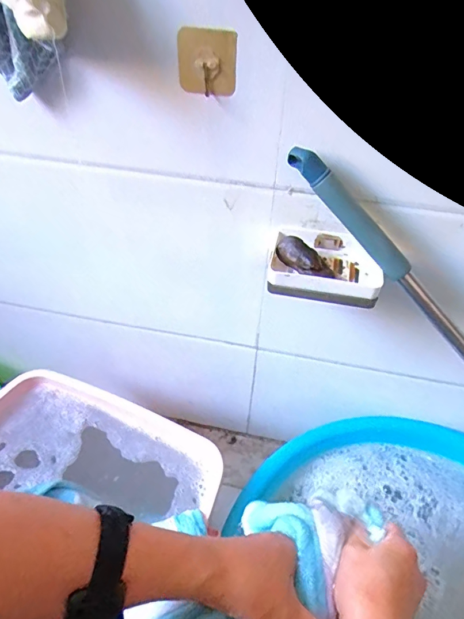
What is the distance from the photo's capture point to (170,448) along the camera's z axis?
68.7 centimetres

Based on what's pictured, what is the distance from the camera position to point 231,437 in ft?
2.958

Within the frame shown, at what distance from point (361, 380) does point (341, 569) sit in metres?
0.413

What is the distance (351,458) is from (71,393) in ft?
1.670

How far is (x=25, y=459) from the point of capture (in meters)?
0.658

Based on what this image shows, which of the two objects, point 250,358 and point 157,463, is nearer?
point 157,463

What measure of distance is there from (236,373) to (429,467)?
1.237 feet

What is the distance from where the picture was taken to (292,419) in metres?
0.853

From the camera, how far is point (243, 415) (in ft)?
2.837

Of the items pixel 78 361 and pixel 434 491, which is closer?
pixel 434 491

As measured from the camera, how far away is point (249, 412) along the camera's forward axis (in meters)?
0.849

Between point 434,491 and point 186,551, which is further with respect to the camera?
point 434,491

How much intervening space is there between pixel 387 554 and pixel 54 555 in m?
0.256

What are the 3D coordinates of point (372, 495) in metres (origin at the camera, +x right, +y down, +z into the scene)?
(0.236, 0.312, 0.696)

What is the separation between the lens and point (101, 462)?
26.02 inches

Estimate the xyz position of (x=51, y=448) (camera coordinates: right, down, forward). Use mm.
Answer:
(-290, 222, 664)

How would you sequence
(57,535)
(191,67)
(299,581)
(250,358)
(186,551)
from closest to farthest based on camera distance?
1. (57,535)
2. (186,551)
3. (299,581)
4. (191,67)
5. (250,358)

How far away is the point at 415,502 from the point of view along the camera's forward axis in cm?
68.6

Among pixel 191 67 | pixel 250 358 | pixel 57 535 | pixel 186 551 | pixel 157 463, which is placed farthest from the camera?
pixel 250 358

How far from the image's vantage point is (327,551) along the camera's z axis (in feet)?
1.170

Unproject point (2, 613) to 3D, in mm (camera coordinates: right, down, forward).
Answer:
(-132, 175, 238)

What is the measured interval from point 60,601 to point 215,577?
0.107 metres

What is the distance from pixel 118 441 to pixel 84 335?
0.751 ft
